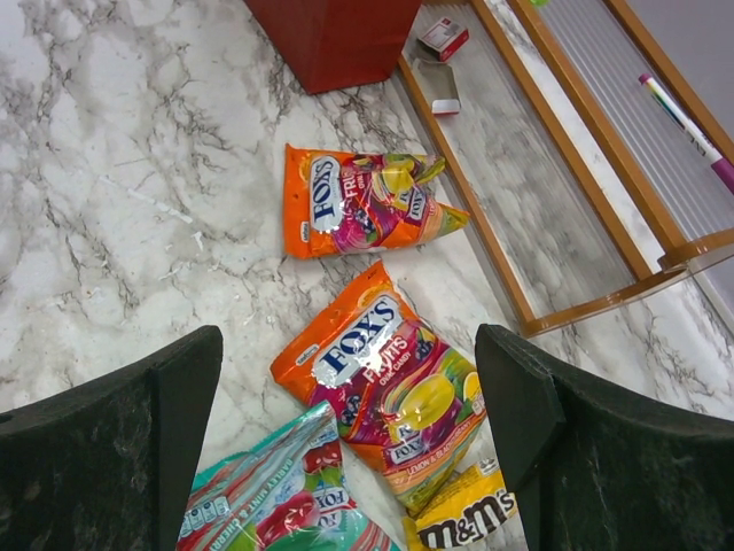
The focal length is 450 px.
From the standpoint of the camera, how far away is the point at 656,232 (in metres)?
0.329

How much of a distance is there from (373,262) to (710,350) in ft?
1.299

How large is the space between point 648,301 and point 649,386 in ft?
0.338

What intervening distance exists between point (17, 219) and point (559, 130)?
1.884 ft

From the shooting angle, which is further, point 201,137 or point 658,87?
point 201,137

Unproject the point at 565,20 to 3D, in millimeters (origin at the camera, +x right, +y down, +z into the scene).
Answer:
(184, -241, 418)

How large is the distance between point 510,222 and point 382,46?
0.778ft

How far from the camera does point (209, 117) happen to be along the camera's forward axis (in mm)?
456

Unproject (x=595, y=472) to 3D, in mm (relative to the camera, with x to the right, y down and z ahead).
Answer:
(38, 32, 74)

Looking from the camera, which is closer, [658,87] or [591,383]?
[591,383]

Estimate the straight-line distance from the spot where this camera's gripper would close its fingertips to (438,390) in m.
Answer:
0.230

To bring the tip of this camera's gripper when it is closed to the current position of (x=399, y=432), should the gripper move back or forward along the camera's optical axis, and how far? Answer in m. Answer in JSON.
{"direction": "forward", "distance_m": 0.191}

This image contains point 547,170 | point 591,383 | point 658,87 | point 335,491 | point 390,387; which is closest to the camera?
point 591,383

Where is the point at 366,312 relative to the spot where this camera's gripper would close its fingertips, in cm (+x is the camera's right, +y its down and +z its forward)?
(0.4, 1.2, 23.4)

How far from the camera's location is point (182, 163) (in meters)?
0.426

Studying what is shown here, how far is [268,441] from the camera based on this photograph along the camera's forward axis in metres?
0.319

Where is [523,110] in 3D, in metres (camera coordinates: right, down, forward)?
(0.201, -0.217, 0.584)

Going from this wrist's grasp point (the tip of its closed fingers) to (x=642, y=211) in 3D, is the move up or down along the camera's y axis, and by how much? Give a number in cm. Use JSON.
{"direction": "up", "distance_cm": 6.7}

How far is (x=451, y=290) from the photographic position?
44.4 cm

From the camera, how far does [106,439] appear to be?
0.266ft

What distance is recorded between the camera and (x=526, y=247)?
49.2cm

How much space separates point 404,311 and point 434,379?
2.59 inches

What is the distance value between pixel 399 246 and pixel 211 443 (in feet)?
0.748

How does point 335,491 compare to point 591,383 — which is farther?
point 335,491

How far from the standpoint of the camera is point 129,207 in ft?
1.294

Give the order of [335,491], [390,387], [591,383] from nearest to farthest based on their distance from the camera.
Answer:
[591,383]
[335,491]
[390,387]

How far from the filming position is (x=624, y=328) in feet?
1.578
